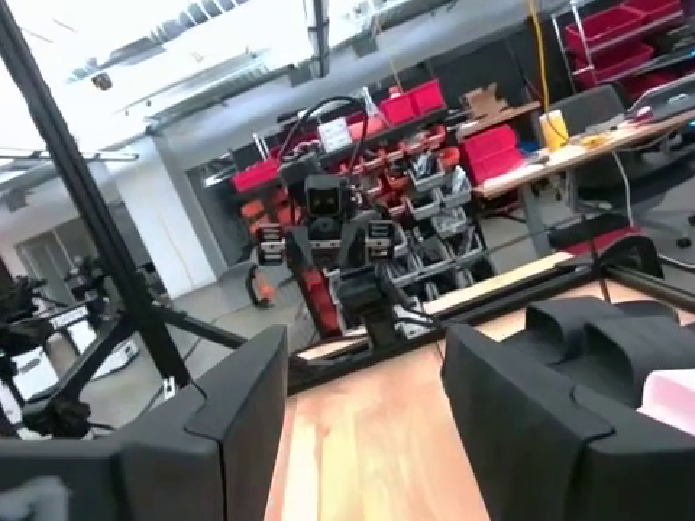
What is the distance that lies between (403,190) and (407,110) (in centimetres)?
38.8

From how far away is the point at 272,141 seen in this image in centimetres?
482.2

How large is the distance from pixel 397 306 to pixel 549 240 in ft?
7.17

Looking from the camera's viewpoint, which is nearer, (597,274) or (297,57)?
(597,274)

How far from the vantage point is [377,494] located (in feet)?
1.64

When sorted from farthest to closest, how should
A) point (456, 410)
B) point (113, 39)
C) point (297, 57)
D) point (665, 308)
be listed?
point (297, 57), point (113, 39), point (665, 308), point (456, 410)

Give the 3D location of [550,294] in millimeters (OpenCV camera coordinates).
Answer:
(334, 56, 792)

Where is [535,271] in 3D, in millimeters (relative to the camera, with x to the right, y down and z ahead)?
(353, 21, 905)

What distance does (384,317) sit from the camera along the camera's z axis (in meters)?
0.79

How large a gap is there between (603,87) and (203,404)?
11.809 feet

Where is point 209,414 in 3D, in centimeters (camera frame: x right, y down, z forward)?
(-1.9, 2.1, 6.3)

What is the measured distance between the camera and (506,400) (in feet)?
0.26

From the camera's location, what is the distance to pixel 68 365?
84.2cm

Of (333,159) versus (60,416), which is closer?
(60,416)

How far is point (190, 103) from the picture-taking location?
5.31m

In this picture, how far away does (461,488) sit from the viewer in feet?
1.53

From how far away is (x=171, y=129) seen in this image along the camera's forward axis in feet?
17.46

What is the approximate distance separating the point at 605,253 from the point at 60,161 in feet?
2.92

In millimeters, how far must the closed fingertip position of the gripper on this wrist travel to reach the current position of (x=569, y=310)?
445

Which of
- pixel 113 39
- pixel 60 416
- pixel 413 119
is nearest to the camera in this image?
pixel 60 416

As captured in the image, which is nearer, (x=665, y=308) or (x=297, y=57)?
(x=665, y=308)

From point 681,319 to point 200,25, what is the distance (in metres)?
4.61

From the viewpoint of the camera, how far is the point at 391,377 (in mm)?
732

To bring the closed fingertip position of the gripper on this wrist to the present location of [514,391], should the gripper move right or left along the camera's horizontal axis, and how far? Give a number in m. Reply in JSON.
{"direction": "right", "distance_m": 0.022}

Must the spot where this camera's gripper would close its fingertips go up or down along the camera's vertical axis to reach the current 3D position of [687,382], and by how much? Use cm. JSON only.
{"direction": "down", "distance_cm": 6.4}

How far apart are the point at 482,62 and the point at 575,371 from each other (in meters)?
5.44

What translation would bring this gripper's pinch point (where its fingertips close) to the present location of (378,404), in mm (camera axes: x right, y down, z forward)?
(40, 187, 563)
